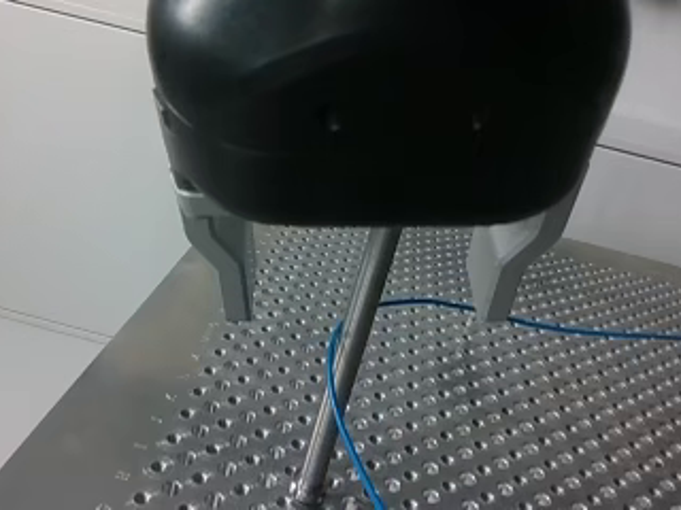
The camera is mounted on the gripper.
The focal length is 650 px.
The thin upright post seen at (x=343, y=372) is how far from the camera? Round it.

0.27m

Distance between the spot at pixel (x=39, y=128) and the perforated table seen at (x=605, y=447) please
Round it.

1.17m

Camera-to-perforated table seen at (x=605, y=447) range? Round it.

0.39m

What's the depth to the spot at pixel (x=624, y=173)? Round it.

1.14m

Less than 3m between the lens and the spot at pixel (x=120, y=188)? Return a boolean.

true

Tell me the distance from the viewpoint to the spot at pixel (x=3, y=415). Round it.

1.18m

